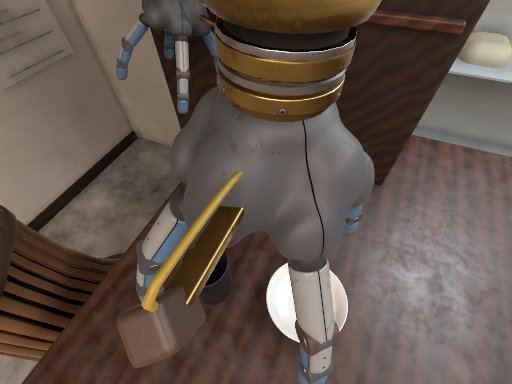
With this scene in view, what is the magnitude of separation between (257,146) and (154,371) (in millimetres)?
613

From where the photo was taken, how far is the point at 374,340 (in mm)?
561

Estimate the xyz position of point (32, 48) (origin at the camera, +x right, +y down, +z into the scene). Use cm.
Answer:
(-130.6, -83.9, 149.0)

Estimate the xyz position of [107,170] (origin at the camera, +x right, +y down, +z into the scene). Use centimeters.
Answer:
(-128.0, -18.5, 219.8)

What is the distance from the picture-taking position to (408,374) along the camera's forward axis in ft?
1.716

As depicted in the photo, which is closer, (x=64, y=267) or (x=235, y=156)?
(x=235, y=156)

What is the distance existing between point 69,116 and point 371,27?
6.723 ft

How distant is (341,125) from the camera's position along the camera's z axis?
127 mm

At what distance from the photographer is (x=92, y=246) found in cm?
175.6

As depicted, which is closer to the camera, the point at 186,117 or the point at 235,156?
the point at 235,156

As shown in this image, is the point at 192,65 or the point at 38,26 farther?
the point at 38,26

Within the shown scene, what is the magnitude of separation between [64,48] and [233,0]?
2174mm

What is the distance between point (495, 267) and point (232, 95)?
2.842 feet

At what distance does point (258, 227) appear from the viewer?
0.137 meters

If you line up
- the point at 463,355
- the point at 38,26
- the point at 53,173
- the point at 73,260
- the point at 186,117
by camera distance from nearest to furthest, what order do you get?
the point at 463,355
the point at 186,117
the point at 73,260
the point at 38,26
the point at 53,173

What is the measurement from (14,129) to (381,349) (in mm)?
2124

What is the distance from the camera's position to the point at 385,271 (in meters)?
0.655

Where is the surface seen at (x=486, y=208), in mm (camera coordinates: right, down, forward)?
(695, 50, 769)

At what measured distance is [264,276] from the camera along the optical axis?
65.2 cm

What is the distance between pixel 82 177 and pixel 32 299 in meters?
1.521

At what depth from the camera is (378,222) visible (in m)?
0.745

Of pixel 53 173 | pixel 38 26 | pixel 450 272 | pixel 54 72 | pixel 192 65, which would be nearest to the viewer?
pixel 450 272

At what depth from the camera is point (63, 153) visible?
6.114ft
